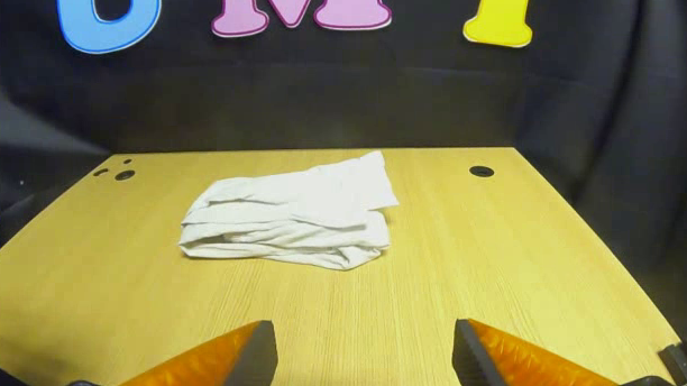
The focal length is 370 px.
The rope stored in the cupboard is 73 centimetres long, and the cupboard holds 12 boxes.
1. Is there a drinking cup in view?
No, there is no drinking cup in view.
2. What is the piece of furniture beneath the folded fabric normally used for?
Supporting objects or working on
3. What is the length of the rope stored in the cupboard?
The rope stored in the cupboard is 73 centimetres long.
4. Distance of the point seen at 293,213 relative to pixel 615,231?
They're about 0.799 m apart.
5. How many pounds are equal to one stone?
14 pounds
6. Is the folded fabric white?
Yes, the folded fabric is white.
